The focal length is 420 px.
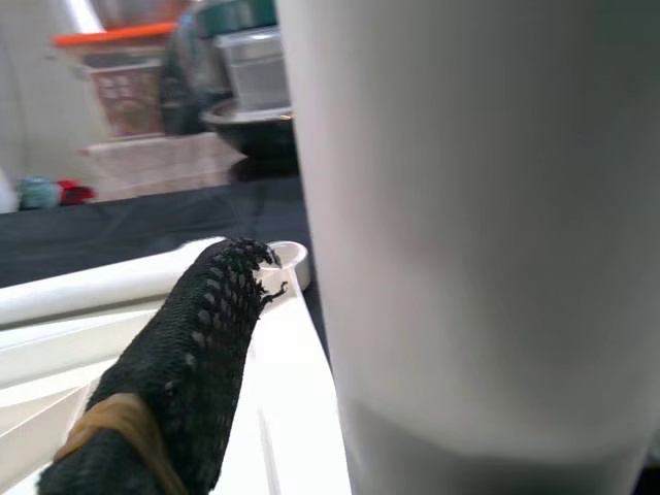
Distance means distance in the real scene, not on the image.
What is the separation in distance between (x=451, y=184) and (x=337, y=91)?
0.027 metres

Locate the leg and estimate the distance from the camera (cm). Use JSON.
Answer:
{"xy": [464, 228], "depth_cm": 4.3}

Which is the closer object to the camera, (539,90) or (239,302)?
(539,90)

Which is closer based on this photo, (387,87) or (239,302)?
(387,87)

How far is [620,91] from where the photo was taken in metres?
0.049

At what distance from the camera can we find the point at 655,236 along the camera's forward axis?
4.1 cm

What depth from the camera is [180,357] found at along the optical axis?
6.4cm

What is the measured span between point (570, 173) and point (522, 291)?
0.020m

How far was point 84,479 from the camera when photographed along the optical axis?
54 mm

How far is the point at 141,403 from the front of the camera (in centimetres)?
6.2

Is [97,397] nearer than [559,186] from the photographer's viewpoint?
No

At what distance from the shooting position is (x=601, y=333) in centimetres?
4.5

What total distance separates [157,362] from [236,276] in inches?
0.88

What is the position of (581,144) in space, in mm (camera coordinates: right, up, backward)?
(31, 12, -51)

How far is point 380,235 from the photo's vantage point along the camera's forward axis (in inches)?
1.92

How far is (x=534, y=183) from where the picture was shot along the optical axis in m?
0.041

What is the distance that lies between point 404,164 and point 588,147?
0.075ft

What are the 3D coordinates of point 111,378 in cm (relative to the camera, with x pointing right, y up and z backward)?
(-3.5, -2.1, -6.6)
